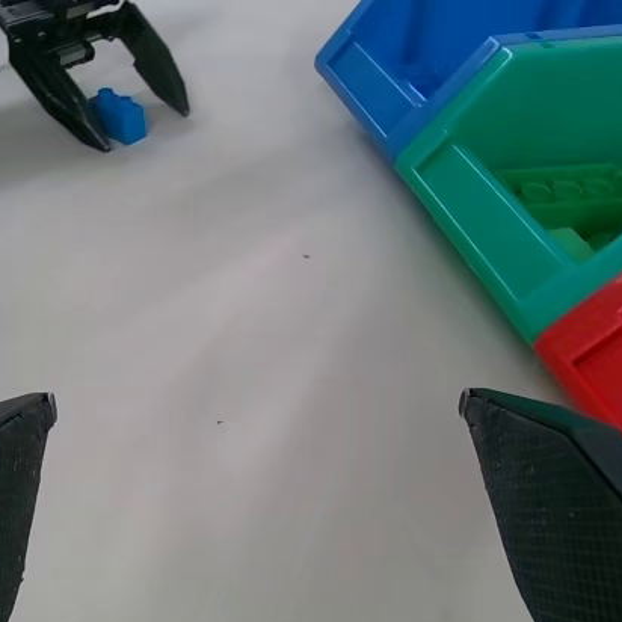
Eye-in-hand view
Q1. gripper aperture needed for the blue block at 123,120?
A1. Roughly 2.5 centimetres.

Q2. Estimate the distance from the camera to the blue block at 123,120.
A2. Roughly 33.7 centimetres.

